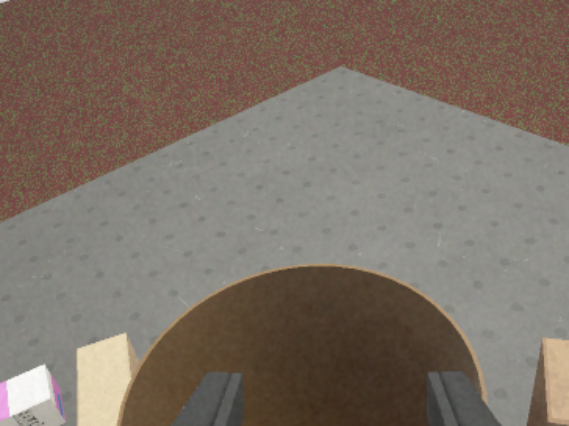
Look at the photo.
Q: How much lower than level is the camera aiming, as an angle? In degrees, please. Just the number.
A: 36
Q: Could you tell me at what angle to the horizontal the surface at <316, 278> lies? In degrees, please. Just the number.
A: 89
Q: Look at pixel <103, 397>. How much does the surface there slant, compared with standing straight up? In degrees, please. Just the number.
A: 90
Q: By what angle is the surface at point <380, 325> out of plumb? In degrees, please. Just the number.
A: 2
